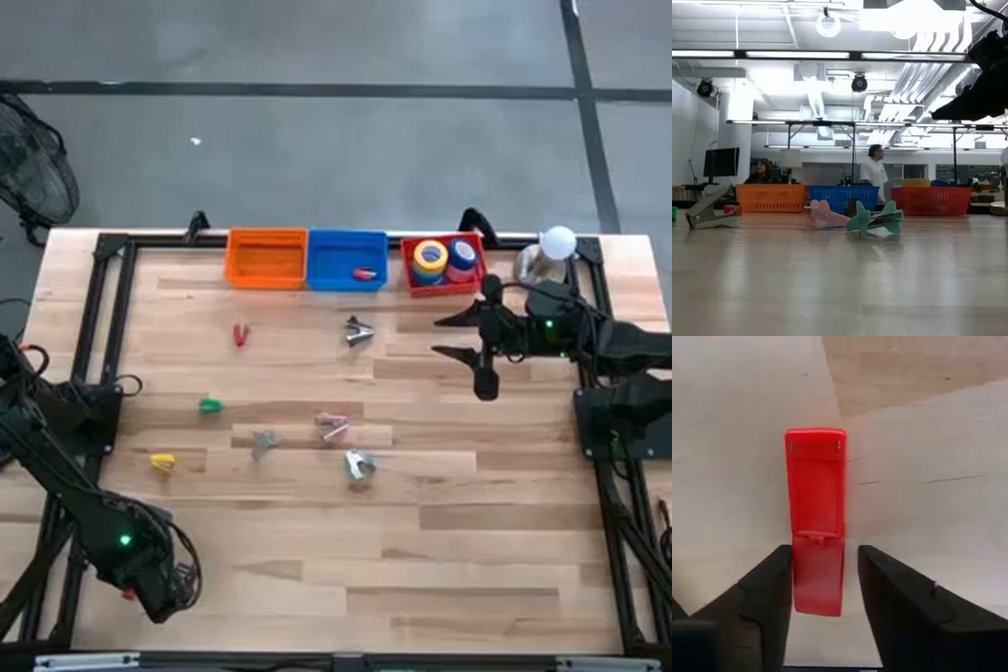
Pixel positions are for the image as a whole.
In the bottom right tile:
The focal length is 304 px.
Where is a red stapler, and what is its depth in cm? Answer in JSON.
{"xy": [817, 518], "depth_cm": 9.6}
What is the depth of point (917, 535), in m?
0.125
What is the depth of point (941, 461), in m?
0.102
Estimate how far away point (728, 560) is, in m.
0.154
